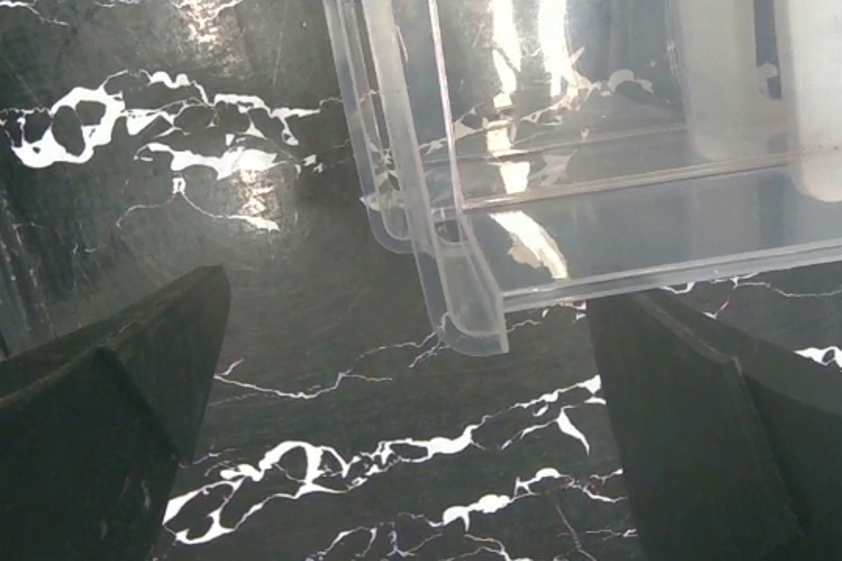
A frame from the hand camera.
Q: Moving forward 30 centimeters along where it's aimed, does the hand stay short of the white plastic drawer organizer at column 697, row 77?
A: nope
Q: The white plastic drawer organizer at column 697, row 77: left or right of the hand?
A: right
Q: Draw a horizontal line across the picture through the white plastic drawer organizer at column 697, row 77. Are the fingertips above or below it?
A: below
